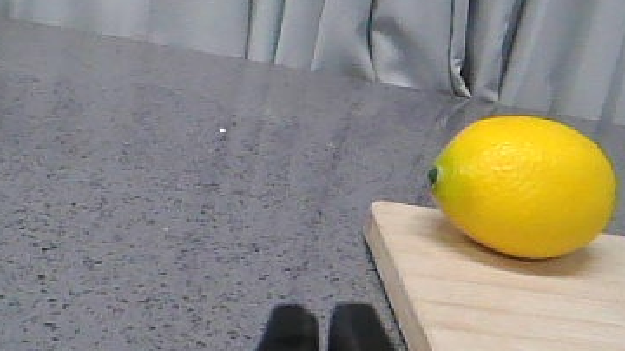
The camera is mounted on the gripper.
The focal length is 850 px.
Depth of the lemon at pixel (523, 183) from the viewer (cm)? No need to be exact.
37 cm
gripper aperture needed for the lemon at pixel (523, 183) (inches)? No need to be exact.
3 in
